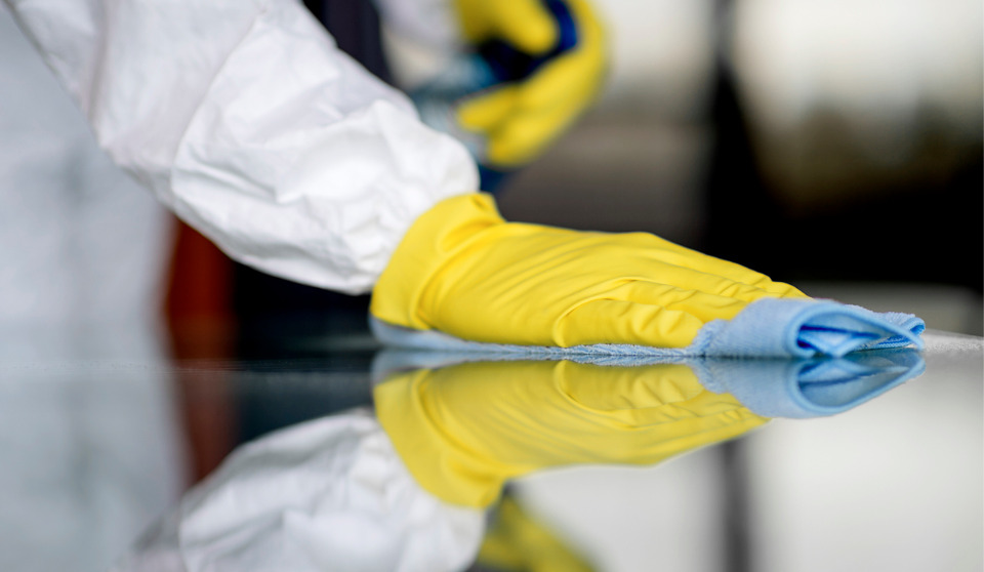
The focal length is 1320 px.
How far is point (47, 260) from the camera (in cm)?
91.5
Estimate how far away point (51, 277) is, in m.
0.923
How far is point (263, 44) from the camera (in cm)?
70.6
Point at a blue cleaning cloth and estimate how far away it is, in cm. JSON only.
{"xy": [727, 335], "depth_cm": 55.0}
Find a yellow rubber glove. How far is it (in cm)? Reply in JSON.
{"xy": [555, 283], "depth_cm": 62.4}
